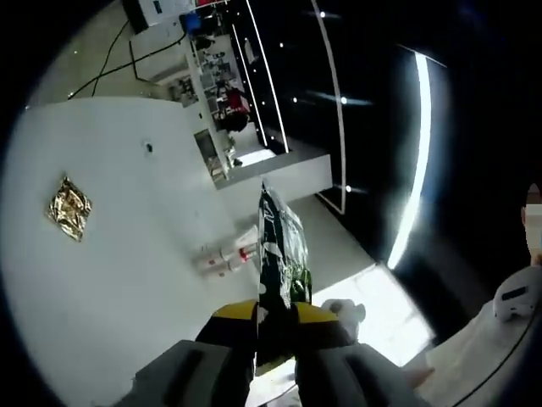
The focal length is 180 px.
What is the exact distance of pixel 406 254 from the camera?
7.497 feet

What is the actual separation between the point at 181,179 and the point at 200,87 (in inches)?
101.76

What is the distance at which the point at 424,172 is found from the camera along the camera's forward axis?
4.116 ft

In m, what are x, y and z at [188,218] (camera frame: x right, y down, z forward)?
(-0.272, -0.010, 0.501)

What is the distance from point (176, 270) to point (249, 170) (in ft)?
9.316

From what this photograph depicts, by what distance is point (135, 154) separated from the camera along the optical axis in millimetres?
273

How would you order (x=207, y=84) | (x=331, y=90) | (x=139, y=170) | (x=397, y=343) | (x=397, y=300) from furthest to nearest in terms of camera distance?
(x=207, y=84), (x=331, y=90), (x=397, y=300), (x=397, y=343), (x=139, y=170)

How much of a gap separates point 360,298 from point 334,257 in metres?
0.874

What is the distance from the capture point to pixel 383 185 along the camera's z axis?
2.365 meters

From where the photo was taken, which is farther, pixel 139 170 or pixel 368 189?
pixel 368 189

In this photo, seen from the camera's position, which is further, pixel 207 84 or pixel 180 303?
pixel 207 84

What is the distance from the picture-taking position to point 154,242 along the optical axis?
279 mm

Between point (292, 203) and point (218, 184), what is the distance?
6.000 feet

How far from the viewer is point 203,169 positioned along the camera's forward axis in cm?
95.0

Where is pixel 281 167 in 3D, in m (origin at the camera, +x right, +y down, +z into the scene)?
(0.067, -0.889, 2.860)

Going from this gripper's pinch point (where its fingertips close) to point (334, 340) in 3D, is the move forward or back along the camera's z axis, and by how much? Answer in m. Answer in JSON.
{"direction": "back", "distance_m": 0.059}

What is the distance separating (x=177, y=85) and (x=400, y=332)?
243.31 inches

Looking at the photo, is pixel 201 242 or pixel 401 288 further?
pixel 401 288

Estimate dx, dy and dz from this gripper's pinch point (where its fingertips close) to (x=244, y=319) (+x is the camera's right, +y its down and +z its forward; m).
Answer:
(-0.015, 0.002, -0.038)

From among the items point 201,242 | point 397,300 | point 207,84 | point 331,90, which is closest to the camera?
point 201,242

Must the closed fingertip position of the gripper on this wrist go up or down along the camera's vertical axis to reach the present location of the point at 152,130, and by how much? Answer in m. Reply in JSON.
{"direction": "up", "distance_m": 0.308}

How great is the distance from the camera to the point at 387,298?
2.216m

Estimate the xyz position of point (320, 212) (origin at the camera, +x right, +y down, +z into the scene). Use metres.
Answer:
(0.927, -0.197, 3.787)

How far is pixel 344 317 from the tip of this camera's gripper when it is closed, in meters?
0.188

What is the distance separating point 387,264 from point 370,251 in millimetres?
411

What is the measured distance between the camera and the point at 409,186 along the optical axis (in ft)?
6.268

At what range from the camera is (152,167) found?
342 mm
